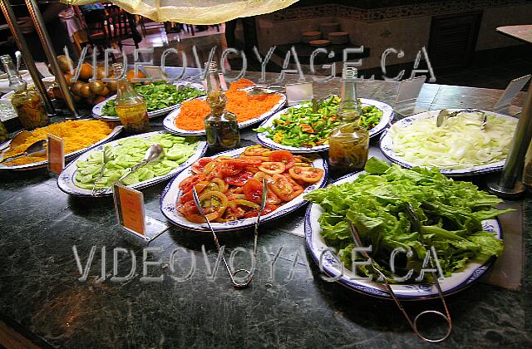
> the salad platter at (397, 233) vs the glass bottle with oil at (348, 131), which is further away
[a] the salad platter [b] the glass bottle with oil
b
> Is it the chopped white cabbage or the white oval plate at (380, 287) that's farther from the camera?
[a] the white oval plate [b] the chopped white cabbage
b
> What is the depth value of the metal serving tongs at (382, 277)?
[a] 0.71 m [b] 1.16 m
a
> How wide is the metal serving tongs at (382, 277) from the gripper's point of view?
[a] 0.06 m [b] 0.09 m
b
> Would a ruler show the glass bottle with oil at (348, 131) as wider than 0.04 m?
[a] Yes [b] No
a
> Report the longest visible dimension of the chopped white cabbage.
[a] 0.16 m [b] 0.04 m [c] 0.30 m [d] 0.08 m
c
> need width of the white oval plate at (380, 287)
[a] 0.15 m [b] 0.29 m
b
